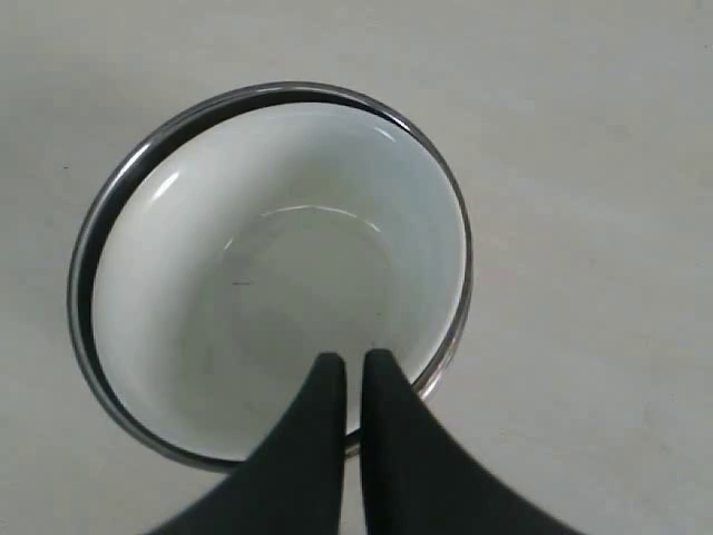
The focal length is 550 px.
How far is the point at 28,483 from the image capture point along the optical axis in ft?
0.816

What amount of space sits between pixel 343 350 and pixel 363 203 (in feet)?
0.210

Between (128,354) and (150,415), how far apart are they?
0.026m

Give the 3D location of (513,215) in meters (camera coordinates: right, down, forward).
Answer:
(0.077, -0.014, 0.267)

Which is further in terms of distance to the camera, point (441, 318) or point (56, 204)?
point (56, 204)

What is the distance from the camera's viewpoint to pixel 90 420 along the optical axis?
25.6cm

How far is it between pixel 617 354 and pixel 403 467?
7.61 inches

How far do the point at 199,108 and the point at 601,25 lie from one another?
0.742 ft

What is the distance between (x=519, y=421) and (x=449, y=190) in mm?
111

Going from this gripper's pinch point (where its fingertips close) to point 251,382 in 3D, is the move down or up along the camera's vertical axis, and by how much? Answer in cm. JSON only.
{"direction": "down", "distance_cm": 2.5}

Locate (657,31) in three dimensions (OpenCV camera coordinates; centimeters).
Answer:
(16.2, -11.4, 29.7)

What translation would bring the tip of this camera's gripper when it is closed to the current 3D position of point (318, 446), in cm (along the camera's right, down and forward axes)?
(-0.5, -0.3, -4.1)

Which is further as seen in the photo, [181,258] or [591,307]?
[591,307]

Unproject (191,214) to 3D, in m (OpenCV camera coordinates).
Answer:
(-0.065, -0.012, 0.218)

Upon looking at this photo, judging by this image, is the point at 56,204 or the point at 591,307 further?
the point at 56,204

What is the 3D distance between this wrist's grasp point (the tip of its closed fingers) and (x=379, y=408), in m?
0.030

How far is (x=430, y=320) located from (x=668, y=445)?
0.413 ft

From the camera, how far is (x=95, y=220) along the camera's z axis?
0.197 m

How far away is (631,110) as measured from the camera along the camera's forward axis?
0.280 m

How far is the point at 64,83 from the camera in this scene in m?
0.341

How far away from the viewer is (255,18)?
341 mm

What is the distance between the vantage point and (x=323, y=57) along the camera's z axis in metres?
0.322

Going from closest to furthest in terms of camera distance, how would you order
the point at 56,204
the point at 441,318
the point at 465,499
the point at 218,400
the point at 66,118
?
the point at 465,499, the point at 441,318, the point at 218,400, the point at 56,204, the point at 66,118

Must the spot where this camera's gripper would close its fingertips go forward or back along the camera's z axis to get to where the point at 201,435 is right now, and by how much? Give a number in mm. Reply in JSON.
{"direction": "forward", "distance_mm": 49}

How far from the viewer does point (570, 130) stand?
280 mm

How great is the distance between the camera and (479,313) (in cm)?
25.1

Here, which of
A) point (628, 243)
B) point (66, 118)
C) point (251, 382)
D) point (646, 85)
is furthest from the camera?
point (66, 118)
